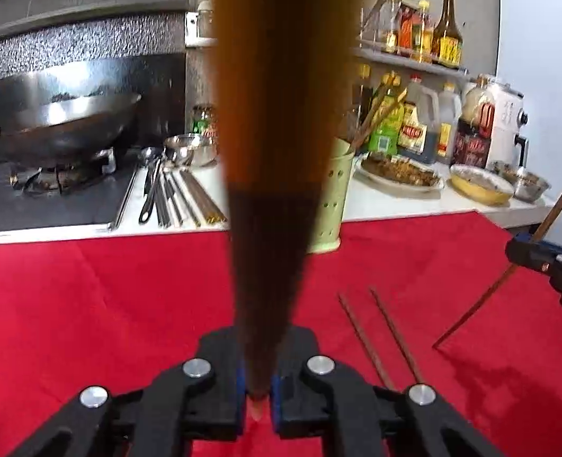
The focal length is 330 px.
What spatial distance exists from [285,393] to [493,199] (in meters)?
0.78

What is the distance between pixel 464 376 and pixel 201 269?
1.058 ft

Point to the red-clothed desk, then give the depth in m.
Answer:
[69, 319], 0.280 m

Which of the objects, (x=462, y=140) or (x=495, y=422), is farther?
(x=462, y=140)

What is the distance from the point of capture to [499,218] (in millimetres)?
674

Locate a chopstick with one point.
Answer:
(270, 239)

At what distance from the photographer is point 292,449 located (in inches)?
7.99

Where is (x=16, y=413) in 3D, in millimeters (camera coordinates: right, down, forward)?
(-216, 158, 172)

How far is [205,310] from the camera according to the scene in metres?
0.33

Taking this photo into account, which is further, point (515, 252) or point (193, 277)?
point (193, 277)

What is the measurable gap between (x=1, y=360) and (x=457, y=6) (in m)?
1.39

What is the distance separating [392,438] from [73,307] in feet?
1.12

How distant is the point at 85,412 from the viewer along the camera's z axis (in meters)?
0.06

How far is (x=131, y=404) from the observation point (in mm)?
69

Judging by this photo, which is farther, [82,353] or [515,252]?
[82,353]

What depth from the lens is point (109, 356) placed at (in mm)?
253

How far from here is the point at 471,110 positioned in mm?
791

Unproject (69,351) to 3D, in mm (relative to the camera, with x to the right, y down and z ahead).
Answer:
(-197, 118, 247)

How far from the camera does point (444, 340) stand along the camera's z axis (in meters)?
0.31
